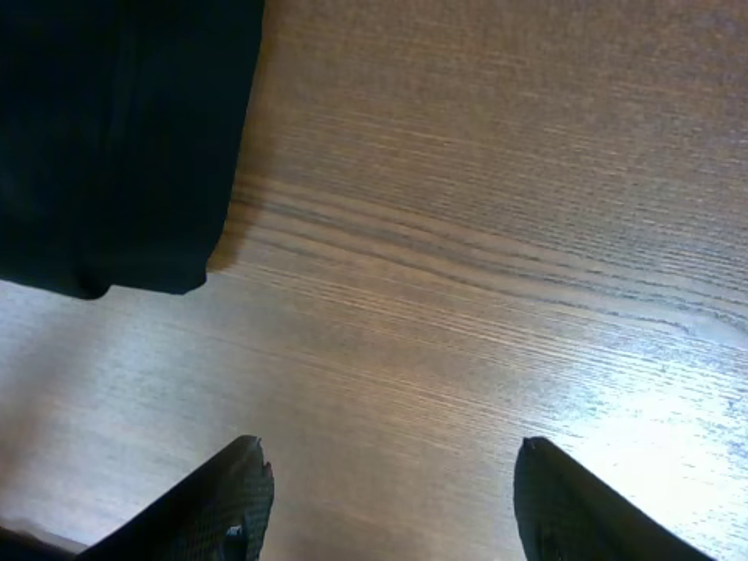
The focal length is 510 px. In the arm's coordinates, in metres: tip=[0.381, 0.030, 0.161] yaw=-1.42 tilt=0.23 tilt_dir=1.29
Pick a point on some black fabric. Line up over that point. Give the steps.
Black fabric: at (74, 98)
Going straight down, the gripper lands at: (461, 239)
Offset right in the picture ≈ -0.193 m
Offset up in the picture ≈ 0.066 m
Picture right, in the arm's axes = (cos(yaw), sin(yaw)) = (cos(-1.42), sin(-1.42)) = (0.150, -0.989)
Picture up, in the arm's axes = (-sin(yaw), cos(yaw)) = (0.989, 0.150)
Move = offset right × picture right + offset up × picture up = -0.193 × (0.150, -0.989) + 0.066 × (0.989, 0.150) = (0.036, 0.201) m
Goal = tip + move = (0.381, 0.030) + (0.036, 0.201) = (0.417, 0.231) m
Distance to move = √(0.036² + 0.201²) = 0.204 m
Lined up to begin with (within 0.02 m)? 0.204 ≥ 0.02, so no
